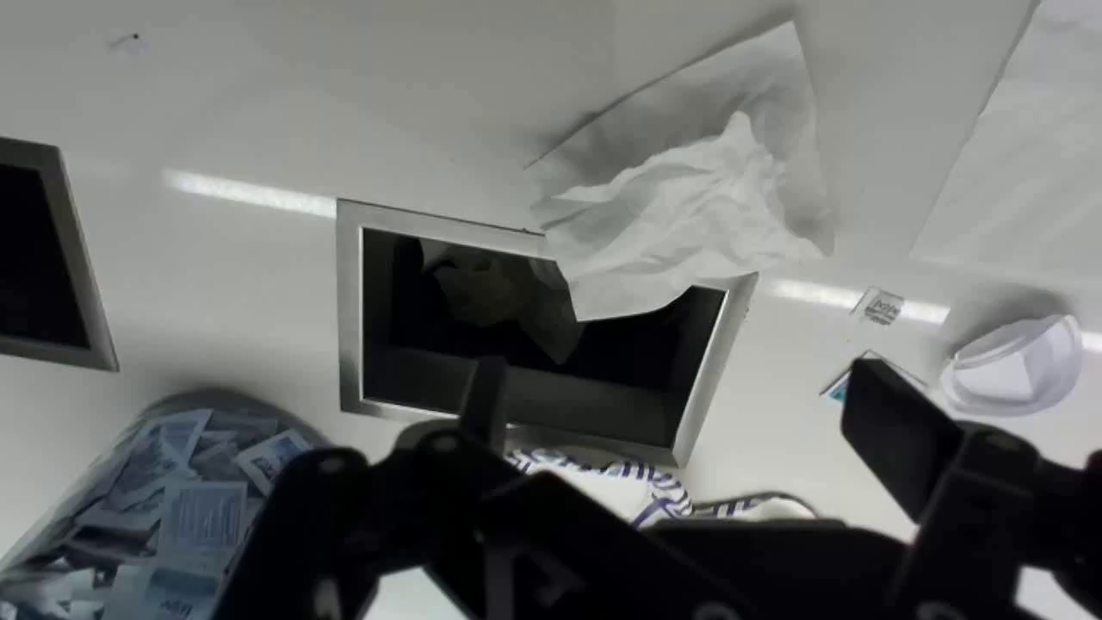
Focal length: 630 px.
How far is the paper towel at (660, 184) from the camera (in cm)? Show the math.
Real span ~ 17.5 cm
Endpoints: (541, 223), (814, 136)
Span in pixels = sqrt((814 - 541)**2 + (223 - 136)**2) = 287 px
Depth = focal length * real span / span in pixels = 630 * 17.5 / 287 = 38.4 cm
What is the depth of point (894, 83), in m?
0.359
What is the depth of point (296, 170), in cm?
41.6
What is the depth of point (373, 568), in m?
0.113
